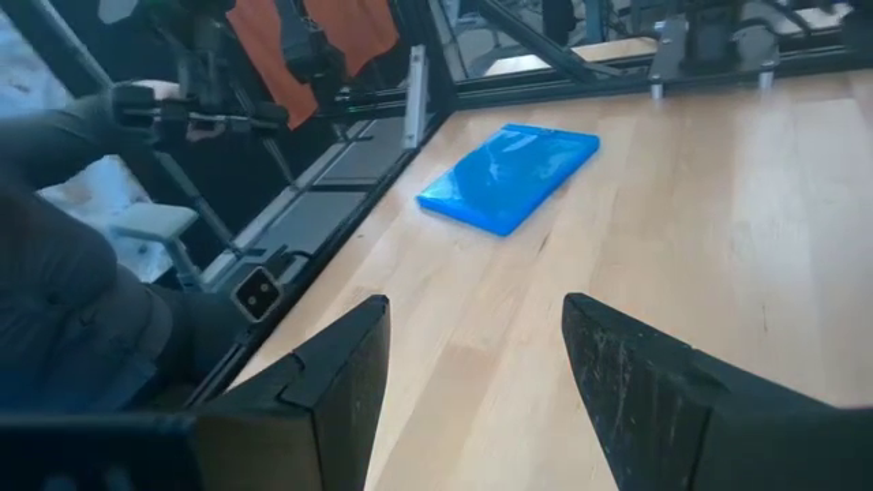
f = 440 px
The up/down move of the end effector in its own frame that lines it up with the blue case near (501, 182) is 0.050 m down.
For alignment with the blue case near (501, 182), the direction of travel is right.
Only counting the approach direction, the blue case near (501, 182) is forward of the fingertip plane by 0.374 m.
